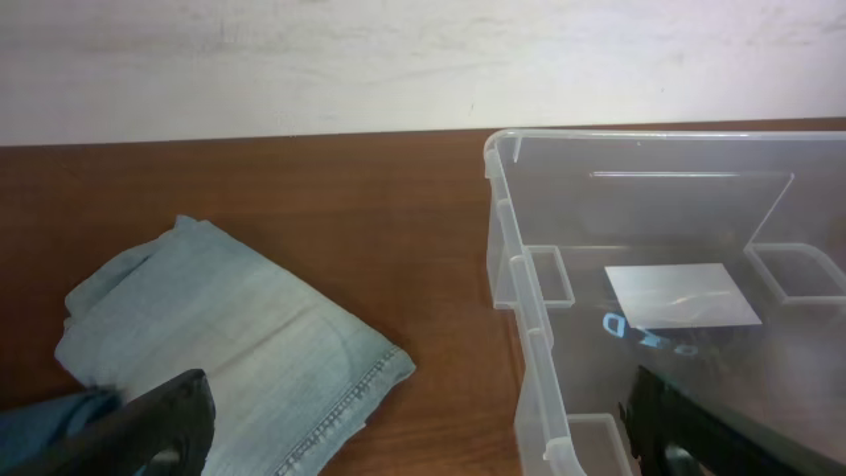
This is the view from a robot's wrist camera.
**Question:** Robot self-check: advance 360 millimeters in gripper direction; still short of the light denim garment located at [189, 304]? Answer yes or no.
**Answer:** No.

**Question:** What left-right shift would put the TCP in line with the light denim garment located at [189, 304]? In millimeters, please. No need to be exact. Reply in plain English.
**Answer:** The arm's lateral step to align the jaws with the light denim garment located at [189, 304] is 189 millimeters left.

